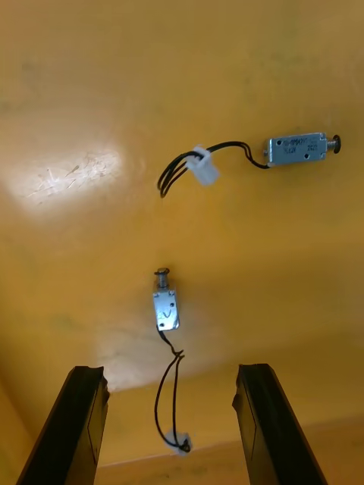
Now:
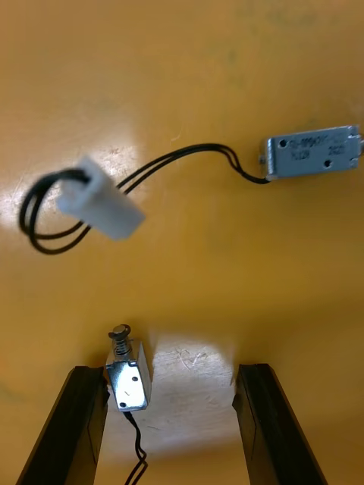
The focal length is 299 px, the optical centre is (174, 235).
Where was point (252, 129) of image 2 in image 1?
[258, 132]
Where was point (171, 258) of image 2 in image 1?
[200, 220]
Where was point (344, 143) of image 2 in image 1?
[317, 143]
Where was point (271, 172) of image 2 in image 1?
[271, 161]
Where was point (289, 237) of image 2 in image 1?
[281, 206]
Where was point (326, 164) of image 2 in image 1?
[306, 156]
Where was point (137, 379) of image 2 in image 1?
[173, 305]
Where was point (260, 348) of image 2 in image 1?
[259, 286]
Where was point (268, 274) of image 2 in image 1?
[266, 232]
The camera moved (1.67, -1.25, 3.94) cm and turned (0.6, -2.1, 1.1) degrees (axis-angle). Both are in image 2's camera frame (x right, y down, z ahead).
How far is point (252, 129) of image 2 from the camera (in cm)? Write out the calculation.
Same point in image 1: (258, 132)
Lens distortion: small
Without the rotation = (258, 132) rotated by (-0.6, 2.1, -1.1) degrees = (268, 133)
Shift in x = 268 - 252 = 16 px
Pixels from centre = 268 - 174 = 94 px
Depth = (focal length * move right - pixels from centre * move ahead) / shift = (299 * 1.67 - 94 * 3.94) / 16 = (499.33 - 370.36) / 16 = 128.97 / 16 = 8.1 cm
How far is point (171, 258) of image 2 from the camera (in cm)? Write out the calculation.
Same point in image 1: (200, 220)
Lens distortion: small
Without the rotation = (200, 220) rotated by (-0.6, 2.1, -1.1) degrees = (211, 222)
Shift in x = 211 - 171 = 40 px
Pixels from centre = 211 - 174 = 37 px
Depth = (focal length * move right - pixels from centre * move ahead) / shift = (299 * 1.67 - 37 * 3.94) / 40 = (499.33 - 145.78) / 40 = 353.55 / 40 = 8.8 cm
